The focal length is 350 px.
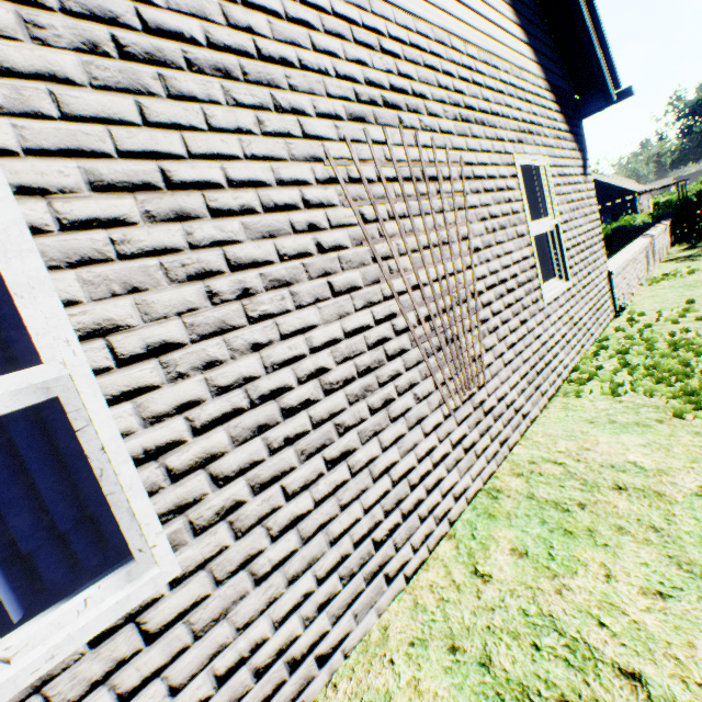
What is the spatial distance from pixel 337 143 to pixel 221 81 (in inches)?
25.9

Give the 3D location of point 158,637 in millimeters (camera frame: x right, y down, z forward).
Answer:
(-675, 1006, 1231)

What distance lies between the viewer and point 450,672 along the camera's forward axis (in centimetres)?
151

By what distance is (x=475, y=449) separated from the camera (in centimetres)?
271

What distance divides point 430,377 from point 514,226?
2.12m

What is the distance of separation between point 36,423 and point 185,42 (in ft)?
5.39

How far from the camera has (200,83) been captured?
1.47 meters

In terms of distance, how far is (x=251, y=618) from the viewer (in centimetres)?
146

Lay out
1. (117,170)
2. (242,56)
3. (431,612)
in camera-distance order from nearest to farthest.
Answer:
(117,170) < (242,56) < (431,612)

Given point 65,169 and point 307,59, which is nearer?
point 65,169

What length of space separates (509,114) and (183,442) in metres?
4.26

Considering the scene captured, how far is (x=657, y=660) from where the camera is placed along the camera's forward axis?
1.34 m

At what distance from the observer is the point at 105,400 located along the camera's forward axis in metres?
1.17

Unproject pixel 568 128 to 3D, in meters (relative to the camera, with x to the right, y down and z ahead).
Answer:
(3.09, -3.15, 4.98)

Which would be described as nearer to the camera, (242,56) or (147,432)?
(147,432)

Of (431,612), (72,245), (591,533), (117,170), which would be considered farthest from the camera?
(591,533)

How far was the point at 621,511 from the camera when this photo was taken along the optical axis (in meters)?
2.09

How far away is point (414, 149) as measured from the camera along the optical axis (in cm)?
246

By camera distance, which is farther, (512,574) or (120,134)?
(512,574)

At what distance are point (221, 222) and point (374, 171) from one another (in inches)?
44.1

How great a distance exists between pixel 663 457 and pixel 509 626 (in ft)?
5.56

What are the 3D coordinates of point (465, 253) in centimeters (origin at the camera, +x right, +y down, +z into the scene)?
(91, -77, 279)

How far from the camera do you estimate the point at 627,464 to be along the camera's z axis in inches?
97.0
